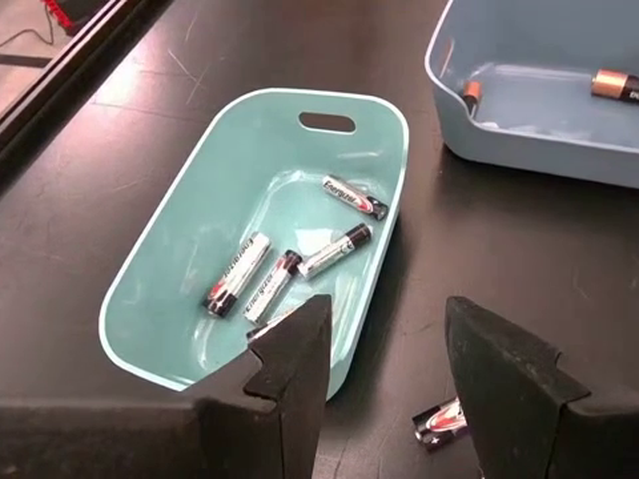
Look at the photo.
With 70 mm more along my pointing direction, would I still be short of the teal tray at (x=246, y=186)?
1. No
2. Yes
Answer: 2
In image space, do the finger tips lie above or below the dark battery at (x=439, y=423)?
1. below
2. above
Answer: 2
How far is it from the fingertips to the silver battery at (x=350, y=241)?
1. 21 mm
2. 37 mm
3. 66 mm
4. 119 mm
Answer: 4
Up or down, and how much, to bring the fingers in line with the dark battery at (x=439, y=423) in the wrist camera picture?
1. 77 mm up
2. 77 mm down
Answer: 2
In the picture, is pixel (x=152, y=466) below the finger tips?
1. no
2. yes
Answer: 2
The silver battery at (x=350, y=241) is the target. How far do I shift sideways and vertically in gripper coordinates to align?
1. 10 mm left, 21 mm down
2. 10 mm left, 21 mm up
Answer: 1
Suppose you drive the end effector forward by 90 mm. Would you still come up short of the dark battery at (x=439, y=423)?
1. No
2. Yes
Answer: 1
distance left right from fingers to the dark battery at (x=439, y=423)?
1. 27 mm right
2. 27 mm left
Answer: 1
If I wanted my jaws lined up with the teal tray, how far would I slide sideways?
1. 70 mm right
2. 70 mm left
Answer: 2
